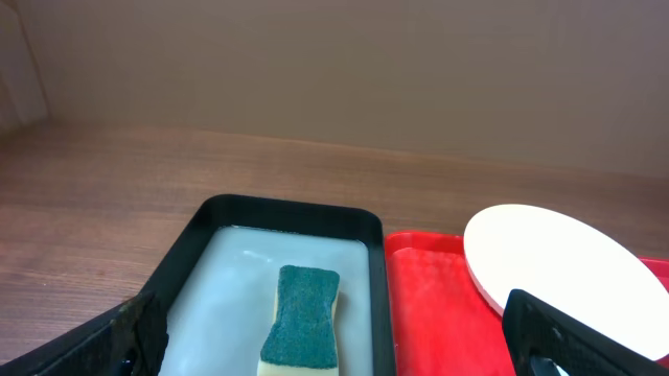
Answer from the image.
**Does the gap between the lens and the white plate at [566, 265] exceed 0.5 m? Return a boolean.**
false

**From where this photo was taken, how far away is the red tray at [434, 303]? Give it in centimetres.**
~31.8 cm

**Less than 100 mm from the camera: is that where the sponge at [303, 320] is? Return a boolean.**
false

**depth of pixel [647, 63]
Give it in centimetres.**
~51.9 cm

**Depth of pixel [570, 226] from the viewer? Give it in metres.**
~0.380 m

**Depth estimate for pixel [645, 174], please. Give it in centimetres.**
~61.5 cm

